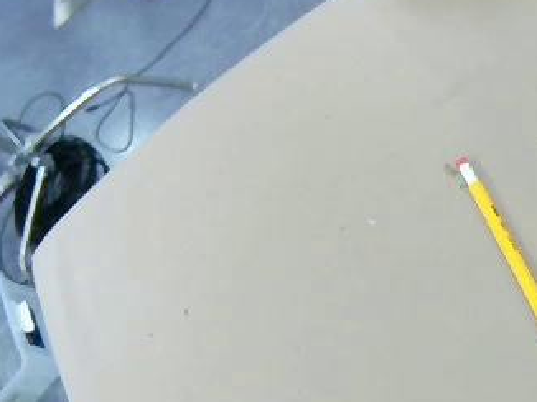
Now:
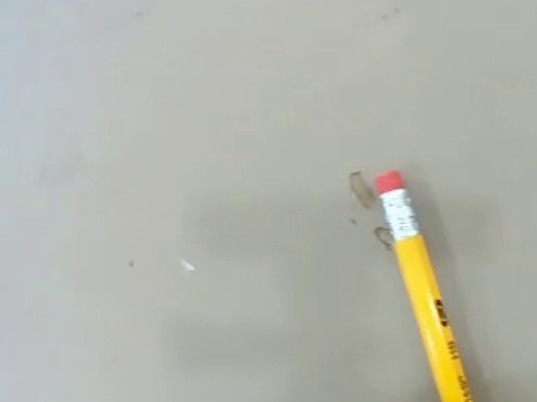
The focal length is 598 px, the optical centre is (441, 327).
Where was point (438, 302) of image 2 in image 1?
[493, 206]
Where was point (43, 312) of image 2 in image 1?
[289, 262]
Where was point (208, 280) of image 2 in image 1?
[383, 225]
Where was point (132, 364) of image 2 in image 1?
[344, 275]
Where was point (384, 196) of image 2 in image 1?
[460, 167]
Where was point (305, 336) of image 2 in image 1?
[434, 240]
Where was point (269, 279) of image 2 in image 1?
[413, 218]
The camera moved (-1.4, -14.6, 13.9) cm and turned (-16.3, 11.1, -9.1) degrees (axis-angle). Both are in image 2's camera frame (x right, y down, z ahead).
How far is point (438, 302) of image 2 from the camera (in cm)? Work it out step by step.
Same point in image 1: (493, 206)
Lens distortion: small
Corrected for the turn = (493, 206) rotated by (16.3, -11.1, 9.1) degrees = (411, 15)
Disparity in y = 15 − 302 = -287 px
Pixels from centre = 15 − 327 = -312 px
Depth = (focal length × move down − pixels from centre × move ahead) / disparity = (598 × (-14.6) − (-312) × 13.9) / (-287) = (-8730.8 − (-4336.8)) / (-287) = -4394 / (-287) = 15.3 cm
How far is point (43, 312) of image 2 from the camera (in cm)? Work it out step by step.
Same point in image 1: (289, 262)
Lens distortion: too large to triangulate
Depth by eye ≈ 16.0 cm
